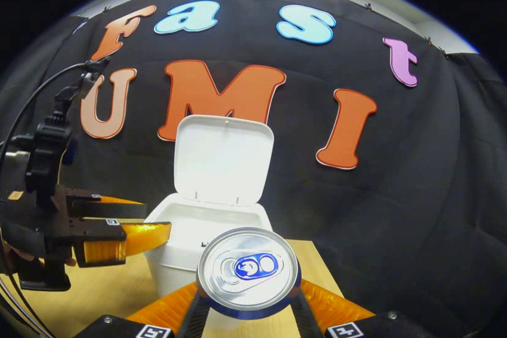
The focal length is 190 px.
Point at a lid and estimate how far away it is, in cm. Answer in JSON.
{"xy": [224, 144], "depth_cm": 35.1}
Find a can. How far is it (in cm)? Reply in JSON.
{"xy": [248, 272], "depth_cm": 10.8}
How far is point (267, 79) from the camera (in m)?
0.40
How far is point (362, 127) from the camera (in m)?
0.44
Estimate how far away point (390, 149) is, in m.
0.44
